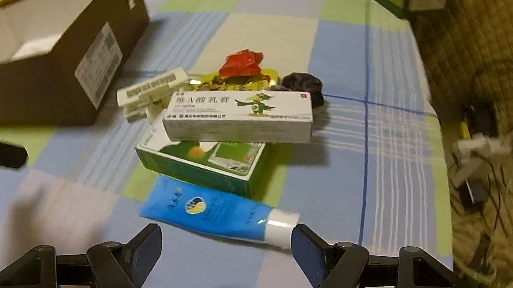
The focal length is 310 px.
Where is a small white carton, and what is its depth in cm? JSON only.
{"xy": [232, 115], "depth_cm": 25.3}
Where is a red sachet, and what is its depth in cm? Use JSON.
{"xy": [242, 63], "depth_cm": 34.2}
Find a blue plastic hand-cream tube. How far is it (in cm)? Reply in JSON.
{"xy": [191, 207], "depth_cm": 26.0}
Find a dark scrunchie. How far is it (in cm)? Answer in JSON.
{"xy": [299, 81], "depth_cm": 30.7}
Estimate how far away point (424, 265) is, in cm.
7.3
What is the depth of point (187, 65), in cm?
39.6
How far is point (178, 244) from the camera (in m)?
0.248
